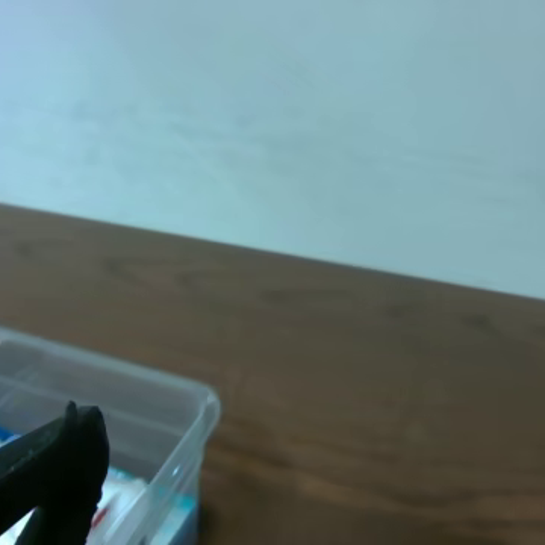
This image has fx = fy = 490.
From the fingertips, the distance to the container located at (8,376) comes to 0.28 meters.
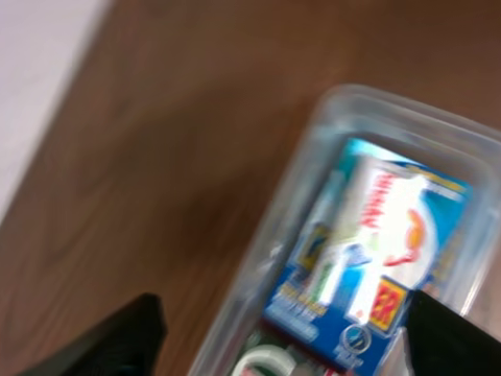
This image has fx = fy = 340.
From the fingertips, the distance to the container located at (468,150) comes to 0.21 meters.
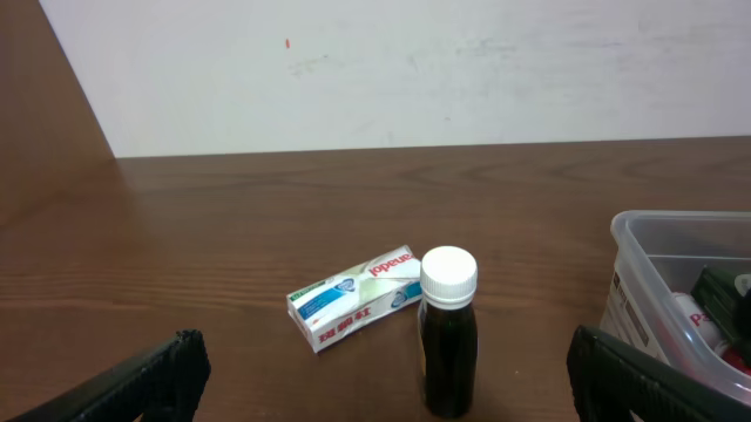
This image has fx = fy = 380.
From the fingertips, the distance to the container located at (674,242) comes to 0.25 meters.
